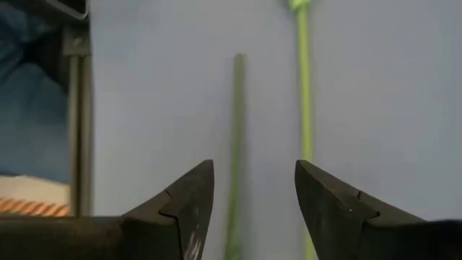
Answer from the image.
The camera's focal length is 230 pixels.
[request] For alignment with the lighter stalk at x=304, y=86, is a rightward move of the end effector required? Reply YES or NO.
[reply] YES.
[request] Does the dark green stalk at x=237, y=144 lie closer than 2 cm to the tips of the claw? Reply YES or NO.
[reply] NO.
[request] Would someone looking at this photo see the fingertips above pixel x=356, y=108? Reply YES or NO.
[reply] NO.
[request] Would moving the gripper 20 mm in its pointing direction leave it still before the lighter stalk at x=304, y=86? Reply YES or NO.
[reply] YES.
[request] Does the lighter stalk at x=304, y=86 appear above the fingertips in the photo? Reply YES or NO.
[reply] YES.
